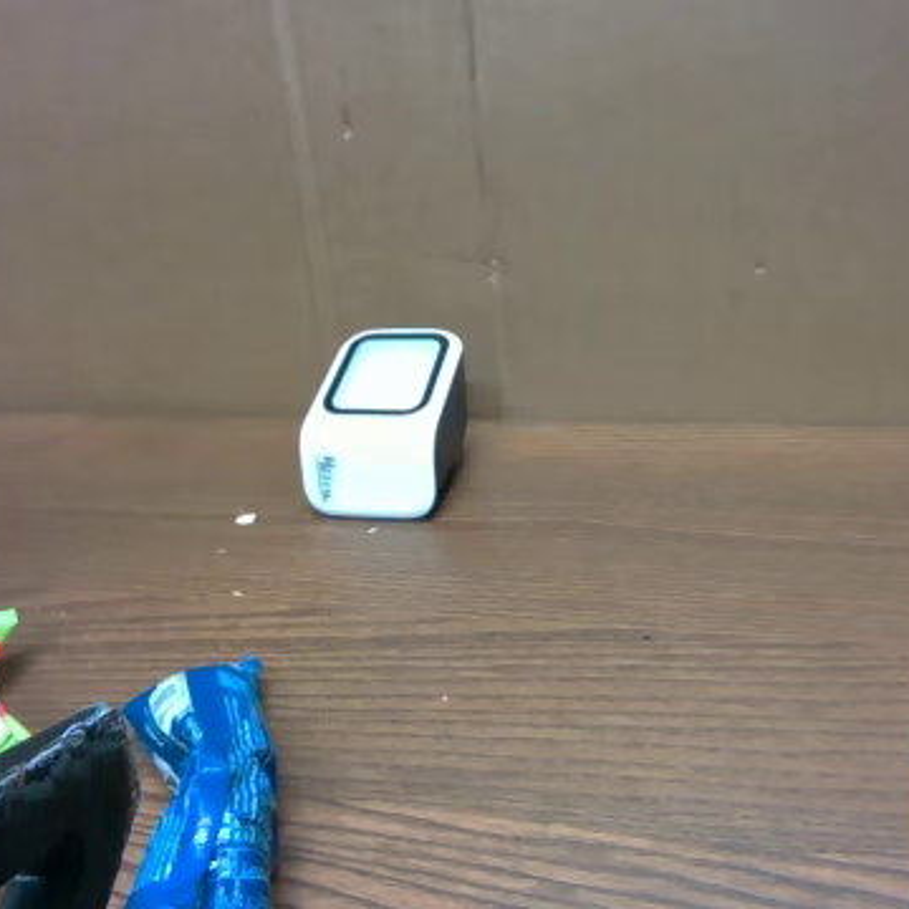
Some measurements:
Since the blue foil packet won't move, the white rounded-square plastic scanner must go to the left in the image to meet it.
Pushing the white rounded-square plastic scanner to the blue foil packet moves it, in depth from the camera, closer
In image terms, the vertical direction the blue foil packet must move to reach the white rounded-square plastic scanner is up.
